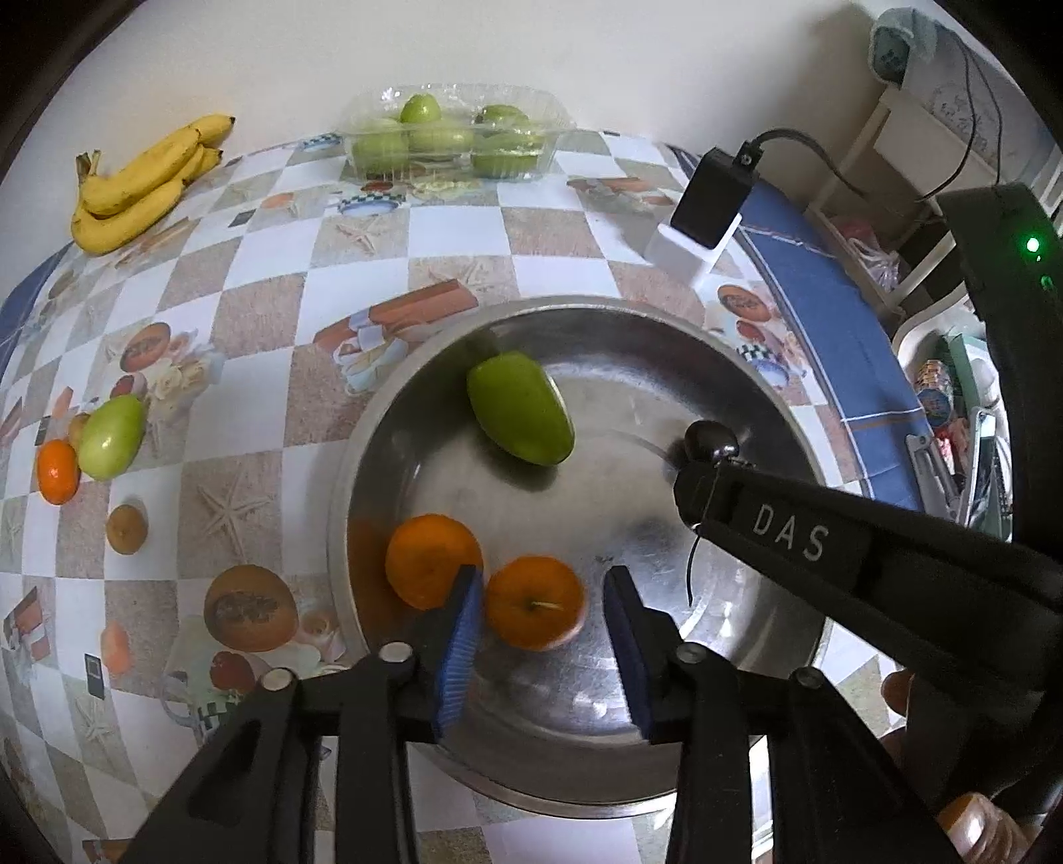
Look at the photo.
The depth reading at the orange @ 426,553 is 139mm.
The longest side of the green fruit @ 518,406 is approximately 51mm.
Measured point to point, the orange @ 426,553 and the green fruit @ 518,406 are 70mm apart.
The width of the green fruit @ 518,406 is 36mm.
